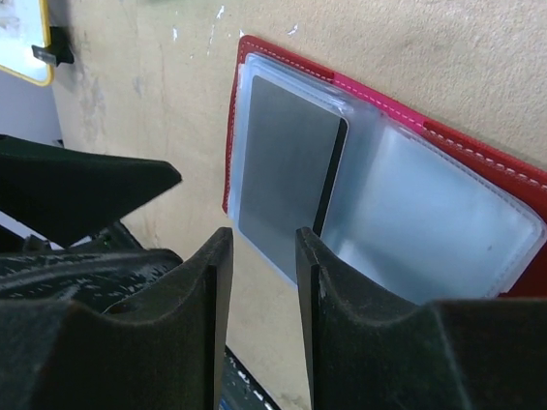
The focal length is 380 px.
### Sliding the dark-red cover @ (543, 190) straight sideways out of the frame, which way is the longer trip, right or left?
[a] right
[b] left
b

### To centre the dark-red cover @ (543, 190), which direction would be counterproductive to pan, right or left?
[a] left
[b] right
a

